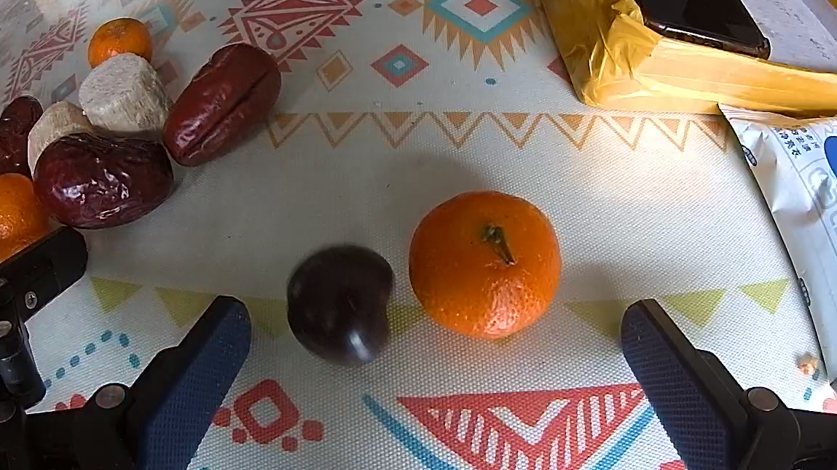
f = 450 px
how wide the orange @ column 484, row 253 is, in mm? Digits only.
Answer: 35
distance the dark plum @ column 339, row 292 and the orange @ column 484, row 253
Use mm. Digits only.
Answer: 34
